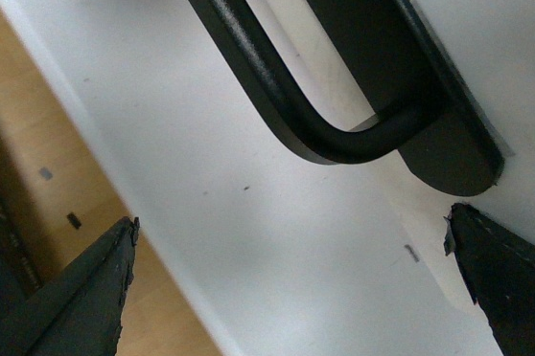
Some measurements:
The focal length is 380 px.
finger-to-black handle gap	5.6cm
